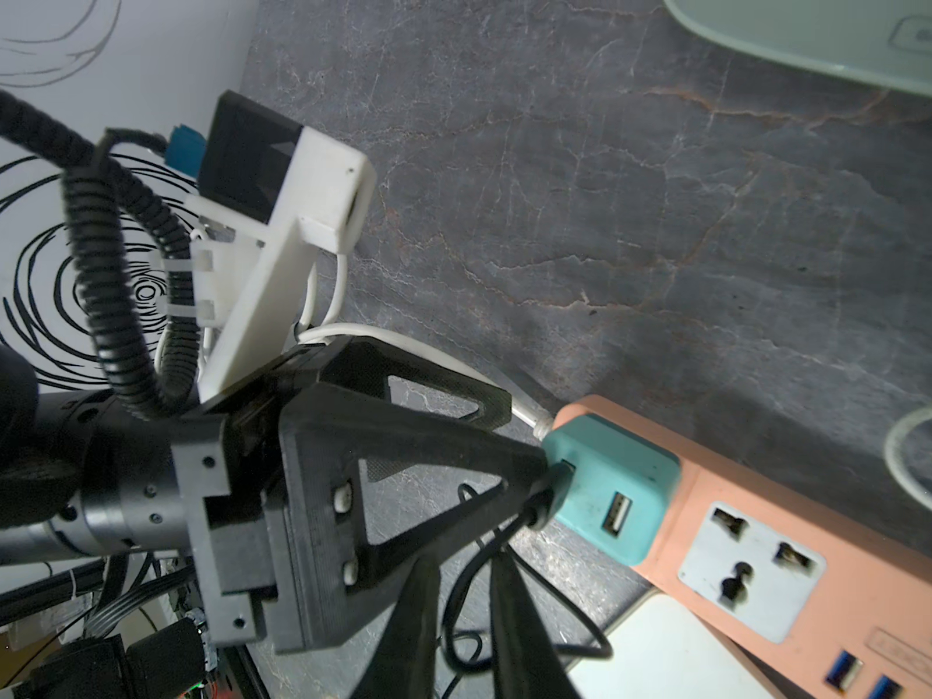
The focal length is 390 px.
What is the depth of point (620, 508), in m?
0.118
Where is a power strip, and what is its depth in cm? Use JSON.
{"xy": [850, 613], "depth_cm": 11.8}
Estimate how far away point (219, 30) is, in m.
0.417
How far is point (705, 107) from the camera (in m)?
0.169
